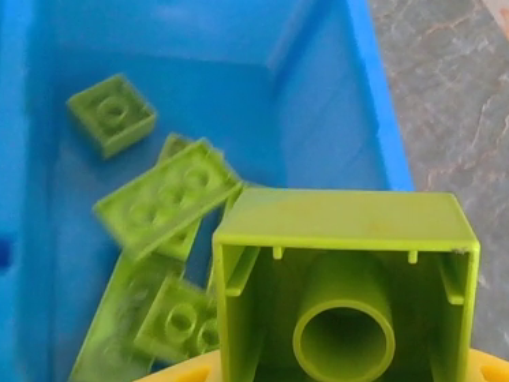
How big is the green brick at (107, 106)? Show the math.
Actual size ≈ 3.5 cm
Opposite edges: (93, 86), (134, 142)
Size in pixels = √((134 − 93)² + (142 − 86)²) = 69 px
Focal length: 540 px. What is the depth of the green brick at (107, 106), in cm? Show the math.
Distance = focal length × actual size ÷ size in pixels = 540 × 3.5 ÷ 69 = 27.4 cm
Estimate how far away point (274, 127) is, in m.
0.339
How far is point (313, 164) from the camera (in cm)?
29.3
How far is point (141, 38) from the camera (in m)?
0.312
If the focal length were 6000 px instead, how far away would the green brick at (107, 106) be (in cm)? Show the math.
Distance = focal length × actual size ÷ size in pixels = 6000 × 3.5 ÷ 69 = 304.3 cm
